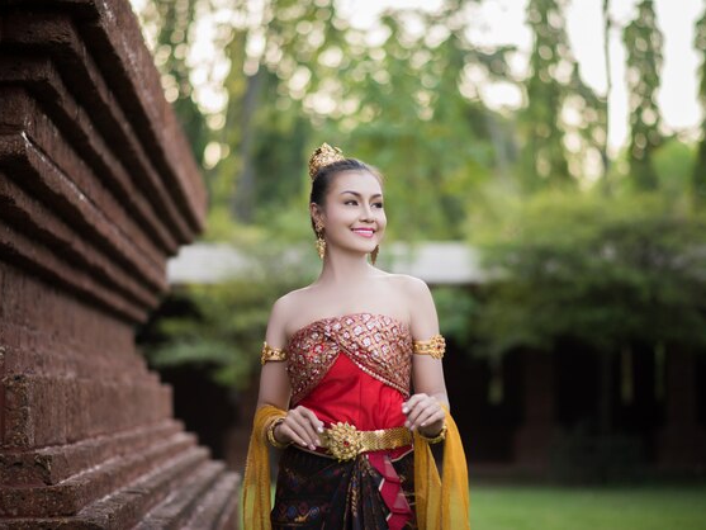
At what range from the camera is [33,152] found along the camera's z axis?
9.17 feet

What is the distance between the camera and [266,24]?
10.6 m

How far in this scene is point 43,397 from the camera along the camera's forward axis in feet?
9.55

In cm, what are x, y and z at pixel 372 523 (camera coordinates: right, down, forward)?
(5, 64, 279)

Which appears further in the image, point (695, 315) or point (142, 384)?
point (695, 315)

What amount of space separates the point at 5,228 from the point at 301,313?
0.82 meters

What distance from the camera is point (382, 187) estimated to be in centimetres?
313

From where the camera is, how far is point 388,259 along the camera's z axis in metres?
14.5

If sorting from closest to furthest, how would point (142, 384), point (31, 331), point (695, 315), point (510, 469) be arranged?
point (31, 331), point (142, 384), point (695, 315), point (510, 469)

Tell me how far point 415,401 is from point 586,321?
1258 centimetres

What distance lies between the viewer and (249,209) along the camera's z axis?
22722mm

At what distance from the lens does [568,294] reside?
588 inches

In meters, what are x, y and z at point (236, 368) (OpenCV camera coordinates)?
(-1.58, 1.40, 15.35)

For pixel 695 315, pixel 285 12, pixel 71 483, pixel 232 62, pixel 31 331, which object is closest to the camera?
pixel 71 483

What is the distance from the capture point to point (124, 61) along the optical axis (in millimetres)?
3323

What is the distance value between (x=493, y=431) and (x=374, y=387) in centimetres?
1645

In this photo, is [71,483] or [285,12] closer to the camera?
[71,483]

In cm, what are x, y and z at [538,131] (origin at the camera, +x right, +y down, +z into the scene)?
(113, -81, 688)

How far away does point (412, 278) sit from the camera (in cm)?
301

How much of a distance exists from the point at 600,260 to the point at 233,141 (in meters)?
5.36

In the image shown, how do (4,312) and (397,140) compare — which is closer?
(4,312)

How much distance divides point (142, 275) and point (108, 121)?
193 cm

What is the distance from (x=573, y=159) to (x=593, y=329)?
7.49 feet
